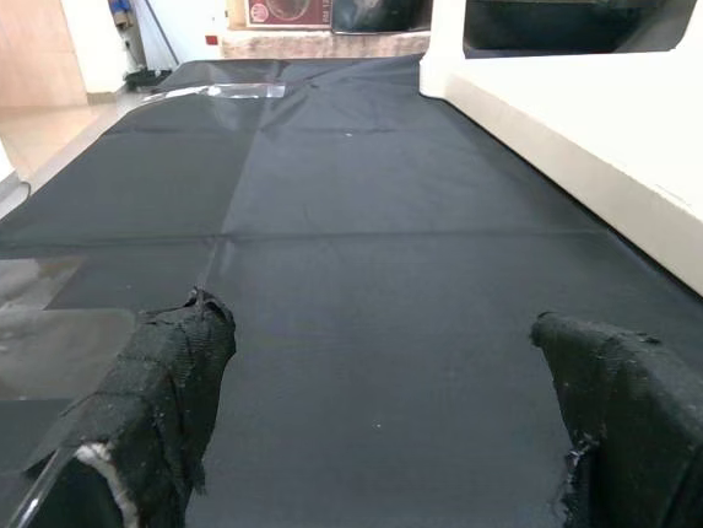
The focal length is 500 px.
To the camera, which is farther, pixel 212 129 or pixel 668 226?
pixel 212 129

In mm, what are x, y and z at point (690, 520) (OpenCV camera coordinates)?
(42, 32, 62)

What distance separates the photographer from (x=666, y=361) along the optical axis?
71 mm

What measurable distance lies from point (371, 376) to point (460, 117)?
1.239ft

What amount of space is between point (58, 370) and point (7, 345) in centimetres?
3.4

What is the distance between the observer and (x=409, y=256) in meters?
0.28

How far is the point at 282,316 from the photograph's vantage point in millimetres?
237

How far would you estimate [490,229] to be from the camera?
307mm

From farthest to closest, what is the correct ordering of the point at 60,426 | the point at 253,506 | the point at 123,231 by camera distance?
the point at 123,231
the point at 253,506
the point at 60,426

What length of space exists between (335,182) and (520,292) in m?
0.17

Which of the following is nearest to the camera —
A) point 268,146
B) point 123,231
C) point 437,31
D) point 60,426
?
point 60,426

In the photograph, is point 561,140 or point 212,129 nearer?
point 561,140

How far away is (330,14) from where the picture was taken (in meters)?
1.01

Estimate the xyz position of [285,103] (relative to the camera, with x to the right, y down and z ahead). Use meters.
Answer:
(-0.072, -0.174, 0.543)

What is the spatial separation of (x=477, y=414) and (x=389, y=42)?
992mm

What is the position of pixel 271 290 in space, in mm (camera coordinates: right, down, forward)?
(-40, 13, 255)

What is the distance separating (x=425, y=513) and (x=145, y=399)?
0.386 feet

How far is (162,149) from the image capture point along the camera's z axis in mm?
429

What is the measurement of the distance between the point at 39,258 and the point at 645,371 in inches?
12.01

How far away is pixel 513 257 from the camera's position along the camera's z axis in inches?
10.99

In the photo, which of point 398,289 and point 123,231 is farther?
point 123,231

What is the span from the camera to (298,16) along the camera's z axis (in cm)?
102.2

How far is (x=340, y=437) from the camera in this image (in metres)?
0.18
